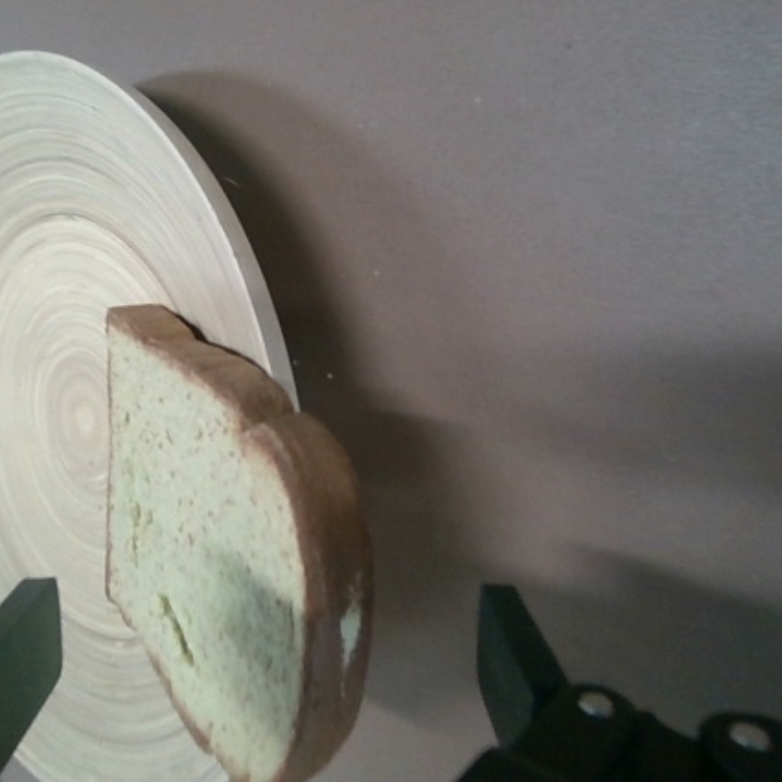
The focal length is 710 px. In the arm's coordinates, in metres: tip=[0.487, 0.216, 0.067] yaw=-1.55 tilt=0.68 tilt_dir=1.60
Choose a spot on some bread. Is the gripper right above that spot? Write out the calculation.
Bread: pixel (229, 541)
Spot straight below the gripper: (284, 598)
Gap right in the image ~ -0.025 m
Gap up in the image ~ 0.006 m
Image right, in the arm's axes = (cos(yaw), sin(yaw)) = (cos(-1.55), sin(-1.55)) = (0.021, -1.000)
Image up, in the arm's axes = (-sin(yaw), cos(yaw)) = (1.000, 0.021)
Move = gap right * image right + gap up * image up = -0.025 * (0.021, -1.000) + 0.006 * (1.000, 0.021) = (0.005, 0.025) m
Goal = tip + move = (0.487, 0.216) + (0.005, 0.025) = (0.492, 0.241) m
Length of the move = sqrt(0.005**2 + 0.025**2) = 0.025 m
Lined up (within 0.02 m)? 0.025 >= 0.02, so no
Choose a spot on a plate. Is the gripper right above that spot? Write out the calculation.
Plate: pixel (8, 359)
Spot straight below the gripper: (284, 598)
Gap right in the image ~ -0.228 m
Gap up in the image ~ 0.031 m
Image right, in the arm's axes = (cos(yaw), sin(yaw)) = (cos(-1.55), sin(-1.55)) = (0.021, -1.000)
Image up, in the arm's axes = (-sin(yaw), cos(yaw)) = (1.000, 0.021)
Move = gap right * image right + gap up * image up = -0.228 * (0.021, -1.000) + 0.031 * (1.000, 0.021) = (0.026, 0.229) m
Goal = tip + move = (0.487, 0.216) + (0.026, 0.229) = (0.513, 0.445) m
Length of the move = sqrt(0.026**2 + 0.229**2) = 0.230 m
Lined up (within 0.02 m)? 0.230 >= 0.02, so no
